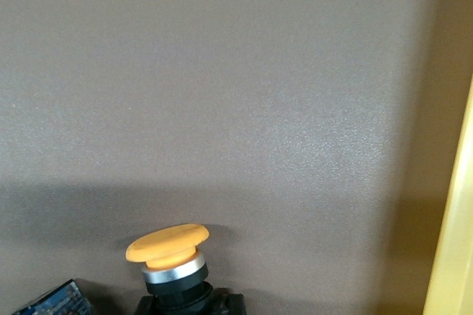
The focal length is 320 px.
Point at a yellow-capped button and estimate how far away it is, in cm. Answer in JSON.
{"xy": [166, 249], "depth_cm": 13.5}
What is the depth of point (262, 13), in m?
0.15
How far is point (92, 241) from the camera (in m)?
0.16
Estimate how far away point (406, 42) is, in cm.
15.2
